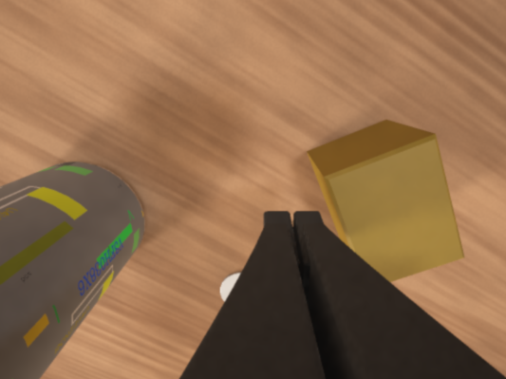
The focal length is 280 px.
Q1. How far away is the point at x=148, y=67 from the hand's fingertips?
A1. ~3.4 inches

Q2. In end-effector terms, how much left/right and up/down until the tool tip points at the block?
A2. right by 1.3 inches, then up by 0.4 inches

Q3. Please tell me the depth of the block as seen from the camera.
A3. ~3.5 inches

